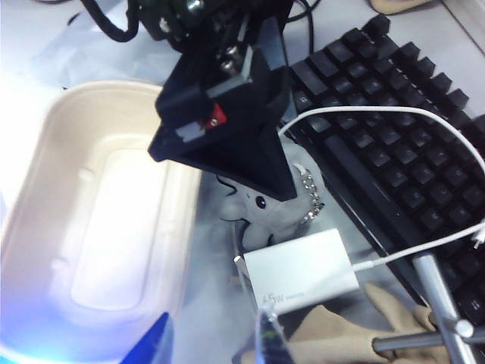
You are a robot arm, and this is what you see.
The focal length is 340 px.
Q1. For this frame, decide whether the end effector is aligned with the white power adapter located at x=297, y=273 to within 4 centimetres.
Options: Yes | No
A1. No

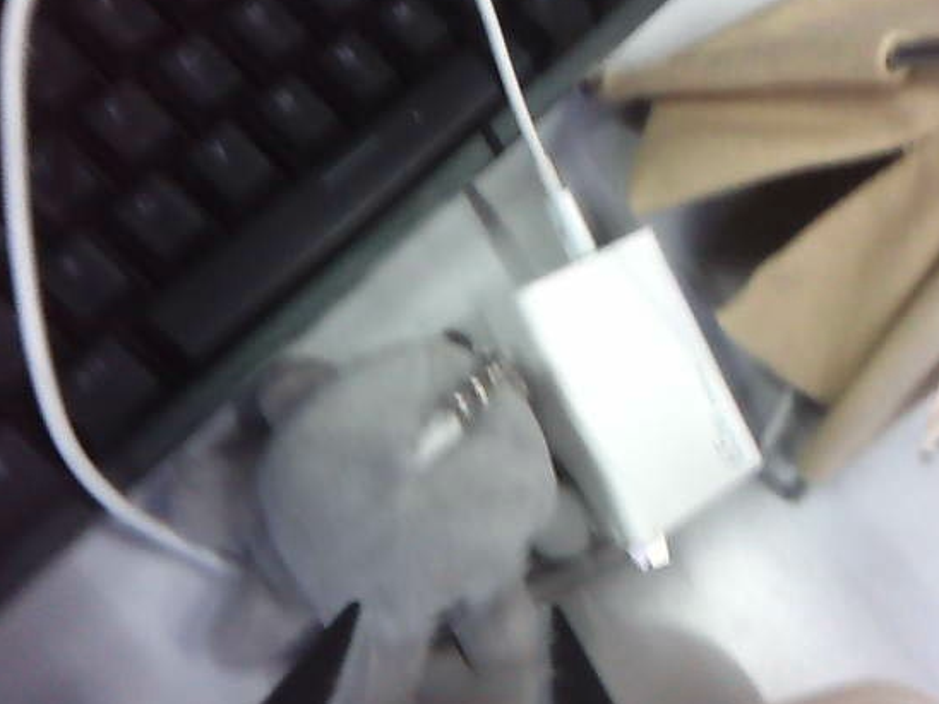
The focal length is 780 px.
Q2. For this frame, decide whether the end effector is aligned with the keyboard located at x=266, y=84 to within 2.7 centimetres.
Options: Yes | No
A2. No

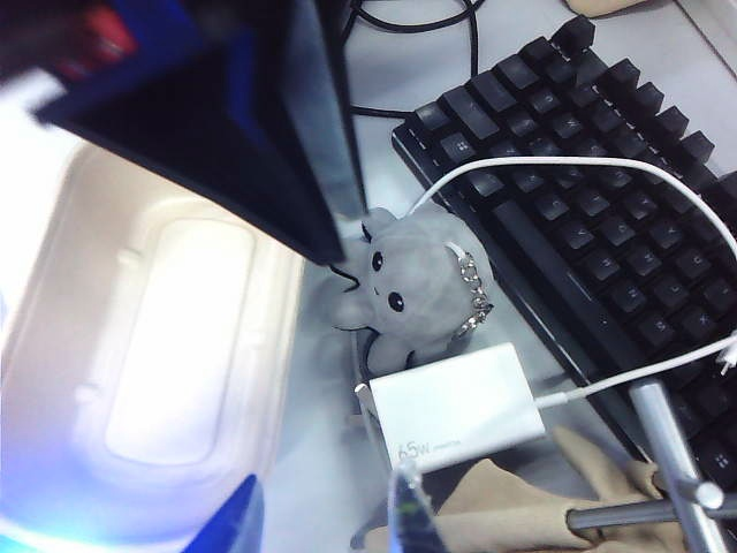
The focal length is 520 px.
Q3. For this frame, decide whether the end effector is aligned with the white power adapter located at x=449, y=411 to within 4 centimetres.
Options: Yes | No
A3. No

